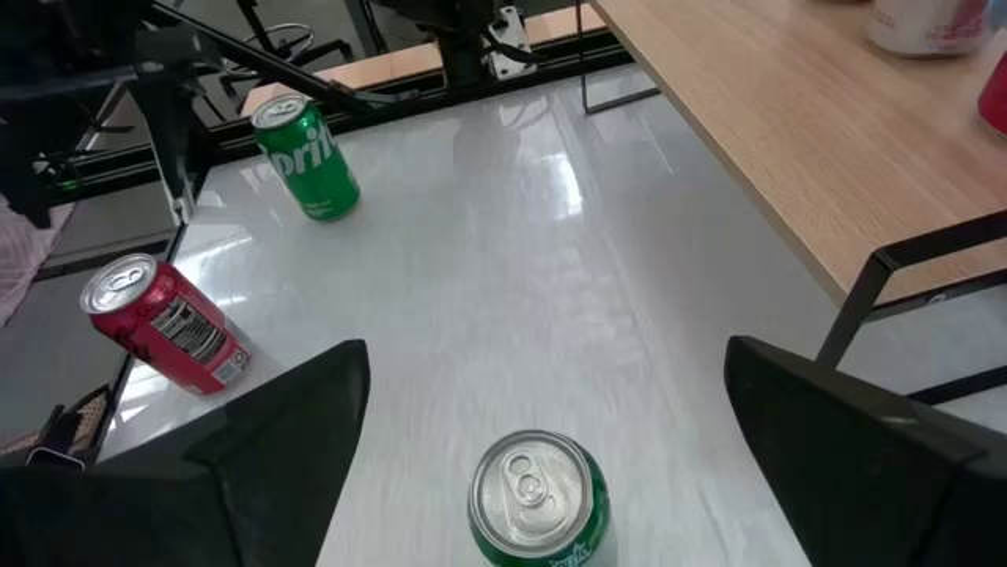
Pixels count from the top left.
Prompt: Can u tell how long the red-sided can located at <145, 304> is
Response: 12.9 cm.

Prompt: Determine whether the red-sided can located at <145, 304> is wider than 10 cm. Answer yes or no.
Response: No.

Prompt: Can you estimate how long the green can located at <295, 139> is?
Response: 12.8 cm.

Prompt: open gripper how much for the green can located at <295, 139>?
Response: 6.2 cm.

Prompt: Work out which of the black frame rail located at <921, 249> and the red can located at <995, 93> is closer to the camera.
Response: The black frame rail.

